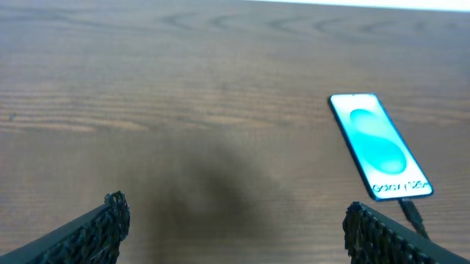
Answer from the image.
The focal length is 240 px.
My fingers vs the phone at (392, 174): how far apart, left to right in mm? -> right 180 millimeters
Given the gripper's current pointing direction, how far ahead of the fingertips is the phone at (392, 174) in mm? -> 153 millimeters
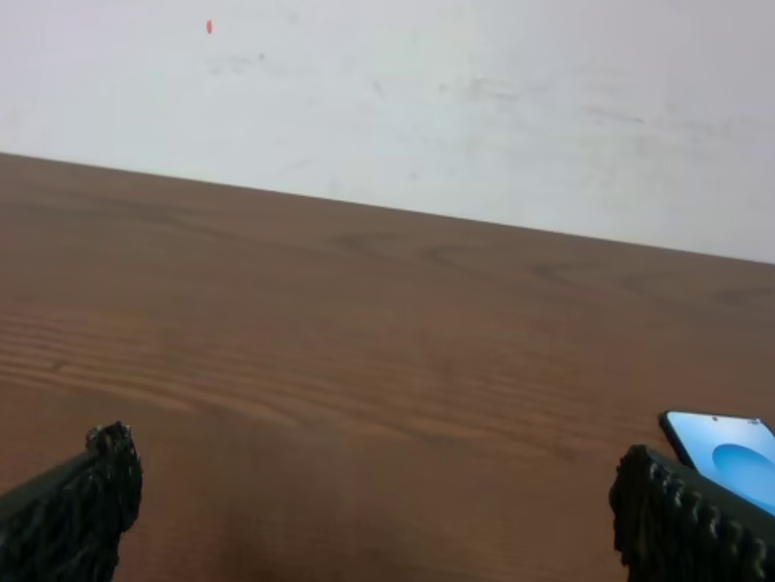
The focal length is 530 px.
My fingers vs the phone at (730, 447): how far apart, left to right in mm? -> right 230 millimeters
Given the gripper's current pointing direction, how far ahead of the fingertips is the phone at (730, 447) in mm? -> 189 millimeters
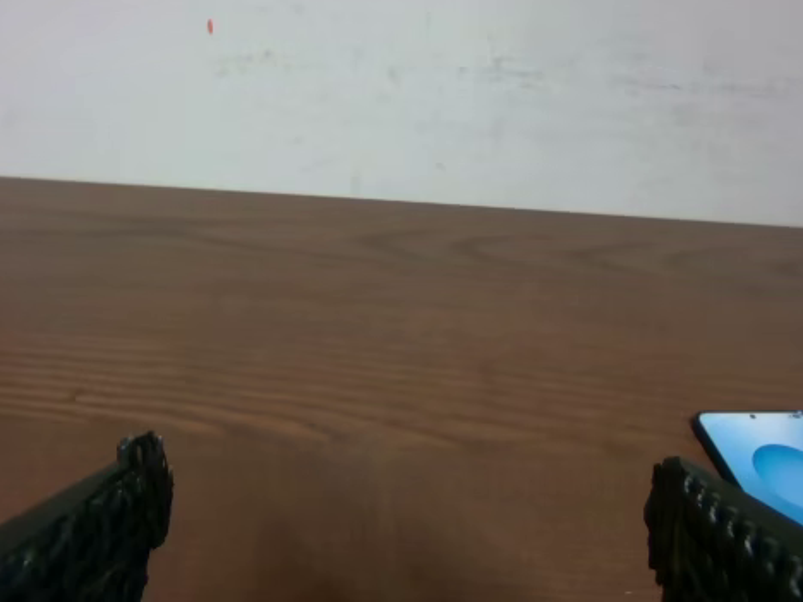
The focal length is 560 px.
My fingers vs the phone at (772, 453): how far apart, left to right in mm? -> right 211 millimeters
Given the gripper's current pointing direction, how far ahead of the fingertips is the phone at (772, 453) in mm? -> 176 millimeters
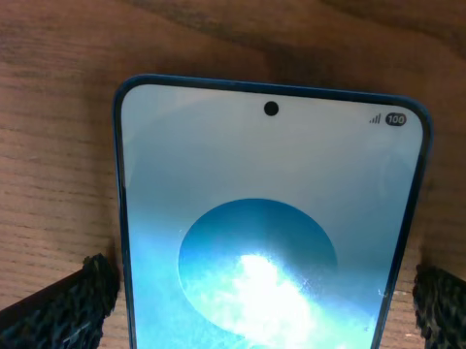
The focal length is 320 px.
My fingers vs the phone at (270, 170): how far apart, left to right in mm? -> right 2 millimeters
